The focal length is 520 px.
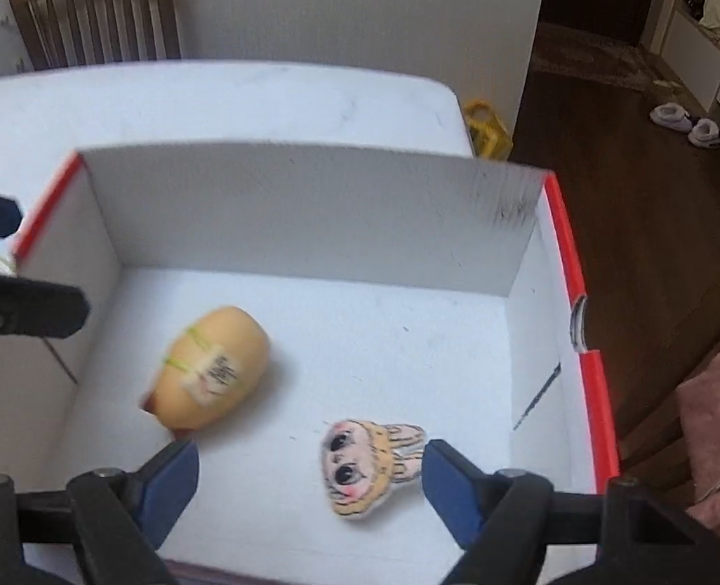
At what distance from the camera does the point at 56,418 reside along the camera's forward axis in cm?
26.0

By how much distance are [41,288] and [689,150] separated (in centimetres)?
239.3

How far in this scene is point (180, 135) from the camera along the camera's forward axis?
45.8 centimetres

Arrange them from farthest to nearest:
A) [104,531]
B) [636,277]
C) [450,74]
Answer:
[636,277] > [450,74] > [104,531]

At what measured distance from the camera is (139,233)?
320mm

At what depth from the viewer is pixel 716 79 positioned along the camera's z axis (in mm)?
1859

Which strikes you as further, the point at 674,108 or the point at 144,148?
the point at 674,108

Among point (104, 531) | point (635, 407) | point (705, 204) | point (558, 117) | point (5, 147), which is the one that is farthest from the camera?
point (558, 117)

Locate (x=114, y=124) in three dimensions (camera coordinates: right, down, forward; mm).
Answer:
(-247, -176, 474)

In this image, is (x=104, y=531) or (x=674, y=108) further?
(x=674, y=108)

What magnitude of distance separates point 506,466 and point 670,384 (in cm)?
38.5

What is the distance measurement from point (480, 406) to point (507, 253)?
3.71 inches

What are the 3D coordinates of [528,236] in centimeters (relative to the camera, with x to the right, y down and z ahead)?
(10.1, -3.4, 30.0)

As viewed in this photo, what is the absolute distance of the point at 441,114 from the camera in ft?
1.606

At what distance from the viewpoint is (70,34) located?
1.067 m

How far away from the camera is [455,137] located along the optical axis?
466 mm

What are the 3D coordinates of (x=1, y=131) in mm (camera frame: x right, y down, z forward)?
(-407, -195, 480)

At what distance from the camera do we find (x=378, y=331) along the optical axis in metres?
0.322

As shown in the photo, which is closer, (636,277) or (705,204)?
(636,277)

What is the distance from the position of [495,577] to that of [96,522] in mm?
58

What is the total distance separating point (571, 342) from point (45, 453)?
0.917ft

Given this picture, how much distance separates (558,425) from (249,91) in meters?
0.446

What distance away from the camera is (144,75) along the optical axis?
540mm
